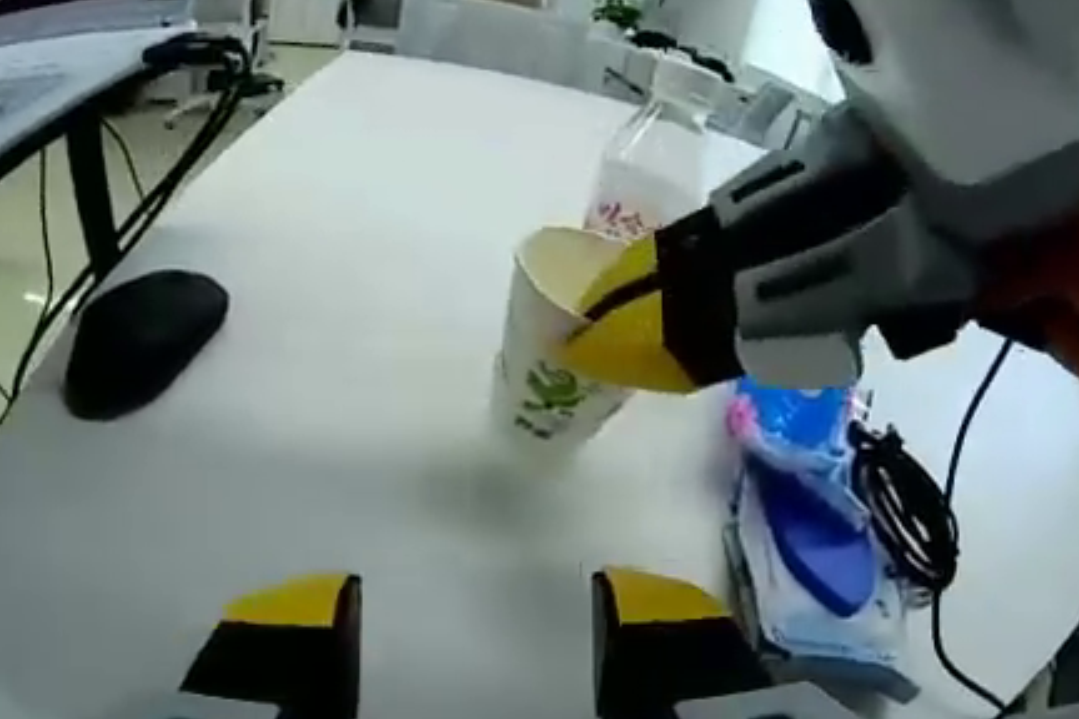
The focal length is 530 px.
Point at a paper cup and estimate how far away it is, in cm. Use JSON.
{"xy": [548, 405], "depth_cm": 20.0}
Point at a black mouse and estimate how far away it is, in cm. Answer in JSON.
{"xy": [143, 330], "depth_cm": 21.4}
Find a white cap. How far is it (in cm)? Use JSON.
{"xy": [680, 81], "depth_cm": 19.6}
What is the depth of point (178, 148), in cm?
221.5
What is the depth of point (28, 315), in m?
1.219
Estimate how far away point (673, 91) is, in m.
0.200
